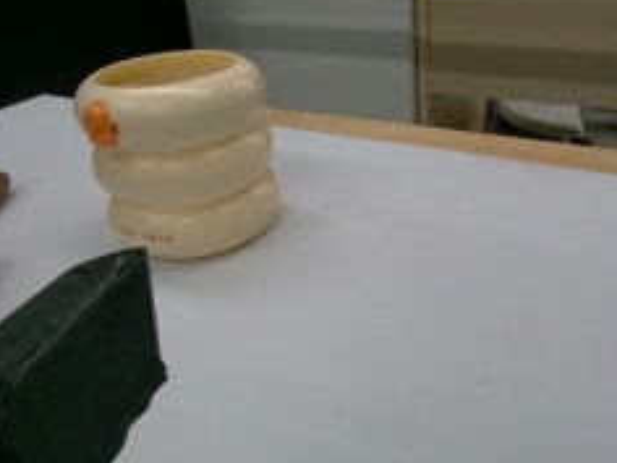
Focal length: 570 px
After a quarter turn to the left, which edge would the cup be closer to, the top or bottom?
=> bottom
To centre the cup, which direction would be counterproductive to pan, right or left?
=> right
